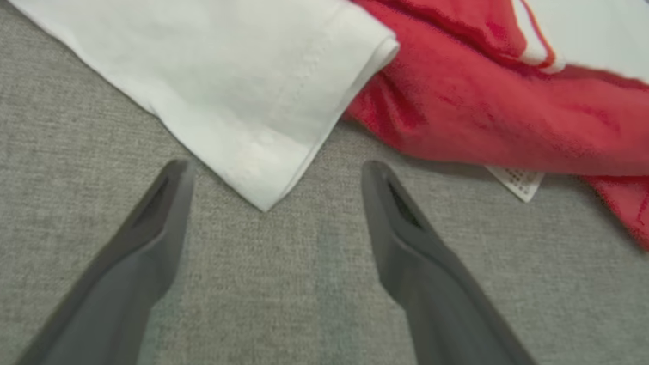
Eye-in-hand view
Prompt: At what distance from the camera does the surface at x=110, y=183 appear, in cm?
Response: About 12 cm

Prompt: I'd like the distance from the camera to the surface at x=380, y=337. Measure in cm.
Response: About 13 cm

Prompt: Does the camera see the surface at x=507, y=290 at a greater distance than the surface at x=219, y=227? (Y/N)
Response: Y

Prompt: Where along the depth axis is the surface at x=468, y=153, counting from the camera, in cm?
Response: About 15 cm

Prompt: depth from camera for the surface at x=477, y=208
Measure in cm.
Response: About 16 cm

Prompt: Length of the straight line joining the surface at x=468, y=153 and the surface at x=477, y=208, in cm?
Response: About 3 cm

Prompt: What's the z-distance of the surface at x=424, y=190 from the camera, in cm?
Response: About 16 cm

